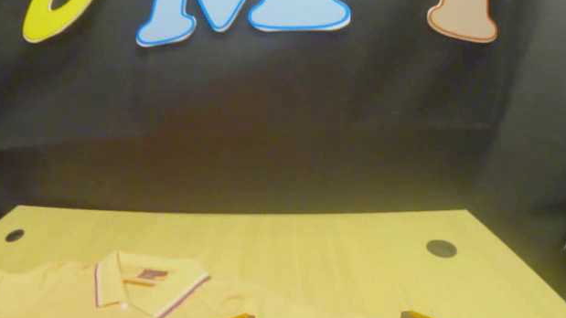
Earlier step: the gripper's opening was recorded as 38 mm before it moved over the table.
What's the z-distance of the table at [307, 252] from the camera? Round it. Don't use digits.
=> forty-one centimetres
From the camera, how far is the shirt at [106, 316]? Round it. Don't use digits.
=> twenty-six centimetres
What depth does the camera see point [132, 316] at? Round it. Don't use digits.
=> twenty-six centimetres
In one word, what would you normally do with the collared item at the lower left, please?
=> Wear
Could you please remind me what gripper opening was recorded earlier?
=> It was 38 mm.
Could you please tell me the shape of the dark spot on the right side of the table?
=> It looks round, appearing as an oval from this angle.
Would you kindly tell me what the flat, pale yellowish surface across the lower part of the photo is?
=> It is the top of a table.
